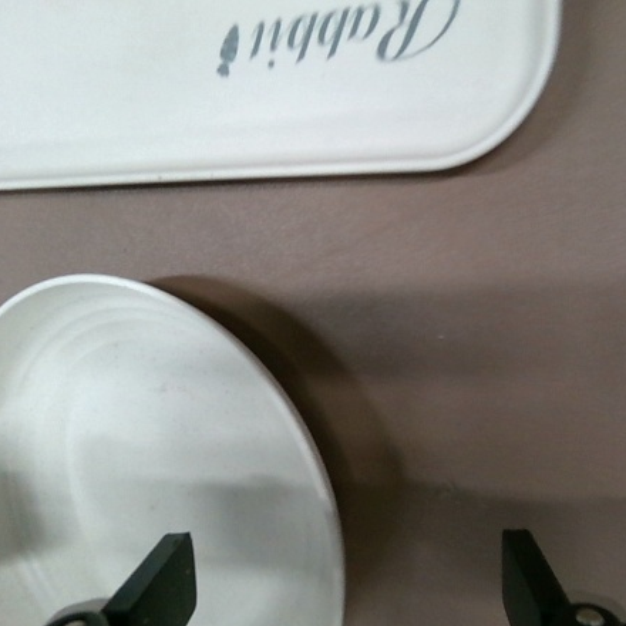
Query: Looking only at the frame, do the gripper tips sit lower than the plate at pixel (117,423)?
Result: Yes.
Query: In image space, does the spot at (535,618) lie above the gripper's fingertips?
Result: No.
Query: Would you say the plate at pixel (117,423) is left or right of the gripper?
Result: Relative to my fingers, the plate at pixel (117,423) is on my left.
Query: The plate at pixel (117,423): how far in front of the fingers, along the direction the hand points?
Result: The along-axis distance from the fingertips to the plate at pixel (117,423) works out to 7.0 centimeters.
